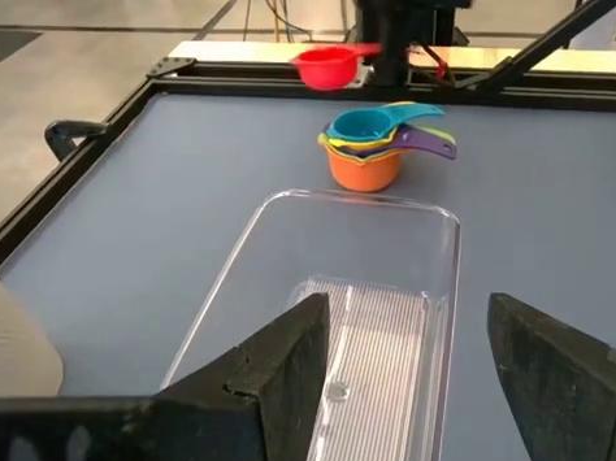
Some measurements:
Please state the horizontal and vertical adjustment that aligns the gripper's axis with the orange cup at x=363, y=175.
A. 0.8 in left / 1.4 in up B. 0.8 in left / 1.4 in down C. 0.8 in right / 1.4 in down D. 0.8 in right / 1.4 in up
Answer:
B.
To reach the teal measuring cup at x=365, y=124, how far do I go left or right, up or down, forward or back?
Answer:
0.7 in left / 0.6 in up / 14.7 in forward
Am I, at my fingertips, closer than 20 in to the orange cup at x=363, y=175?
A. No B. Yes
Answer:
B.
